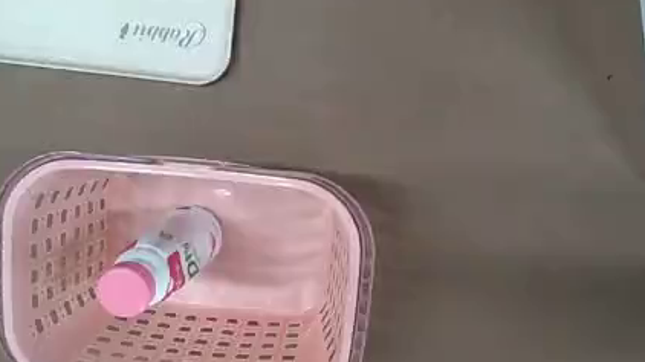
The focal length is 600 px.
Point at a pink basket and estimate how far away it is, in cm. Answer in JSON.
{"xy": [266, 332], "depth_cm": 60.8}
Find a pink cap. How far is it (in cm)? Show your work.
Location: (127, 287)
Edges: (106, 310), (148, 269)
Size in pixels = √((148 − 106)² + (310 − 269)²) = 59 px
True size ≈ 4.2 cm
Distance from the camera = focal length × true size / size in pixels = 600 × 4.2 / 59 = 42.7 cm
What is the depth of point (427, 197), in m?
0.626
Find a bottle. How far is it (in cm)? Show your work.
Location: (167, 257)
Edges: (139, 238), (181, 287)
Size in pixels = √((181 − 139)² + (287 − 238)²) = 65 px
True size ≈ 5.2 cm
Distance from the camera = focal length × true size / size in pixels = 600 × 5.2 / 65 = 48.0 cm
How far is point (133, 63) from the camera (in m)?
0.605
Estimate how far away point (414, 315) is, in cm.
64.8
